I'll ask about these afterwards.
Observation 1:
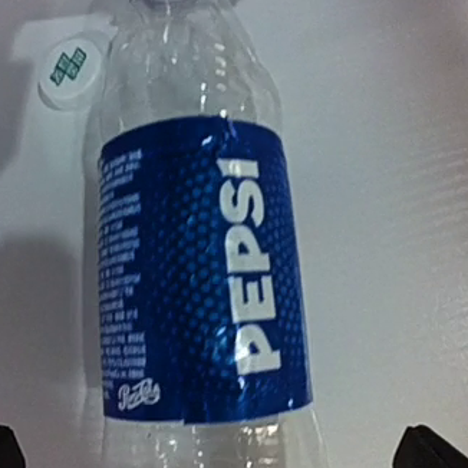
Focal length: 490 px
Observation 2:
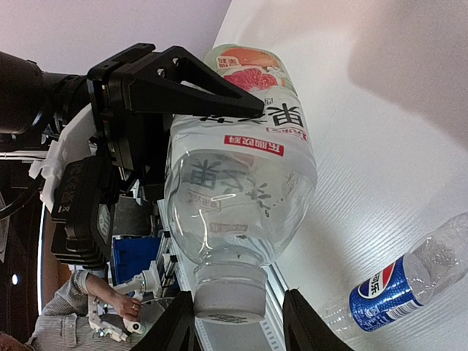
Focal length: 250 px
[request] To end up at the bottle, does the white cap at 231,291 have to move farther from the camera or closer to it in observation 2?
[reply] farther
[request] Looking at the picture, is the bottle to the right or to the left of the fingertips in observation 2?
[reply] right
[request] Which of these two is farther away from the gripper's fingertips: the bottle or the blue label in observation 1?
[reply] blue label
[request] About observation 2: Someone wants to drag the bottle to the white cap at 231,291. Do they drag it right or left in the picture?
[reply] left
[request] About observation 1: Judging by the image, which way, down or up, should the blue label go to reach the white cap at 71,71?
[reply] up
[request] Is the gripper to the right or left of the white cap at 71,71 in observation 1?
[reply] right
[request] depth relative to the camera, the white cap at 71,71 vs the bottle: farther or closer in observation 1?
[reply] farther
